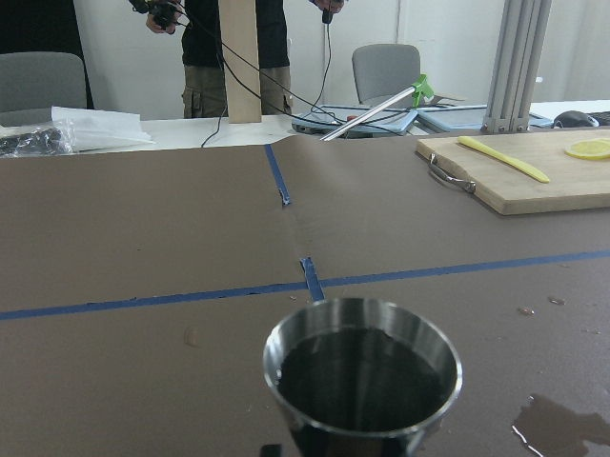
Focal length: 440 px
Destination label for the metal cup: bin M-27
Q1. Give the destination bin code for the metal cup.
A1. M-27

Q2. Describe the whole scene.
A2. A shiny metal cup is in the foreground over a brown tabletop marked with strips of tape, with some wet spots on the surface. A wooden cutting board with a yellow utensil and a round yellow slice sits at the right. Behind the table are grey chairs, a white table with assorted items, and a person holding dark handheld devices with cables.

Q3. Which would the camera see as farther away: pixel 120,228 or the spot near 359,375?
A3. pixel 120,228

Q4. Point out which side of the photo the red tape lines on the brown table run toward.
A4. The tape is blue, not red; it runs toward both sides.

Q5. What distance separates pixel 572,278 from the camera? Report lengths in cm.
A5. 35.0 cm

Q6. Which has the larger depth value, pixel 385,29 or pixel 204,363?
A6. pixel 385,29

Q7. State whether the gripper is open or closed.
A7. Can't tell; its jaws aren't clearly visible.

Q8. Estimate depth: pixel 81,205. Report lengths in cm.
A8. 49.1 cm

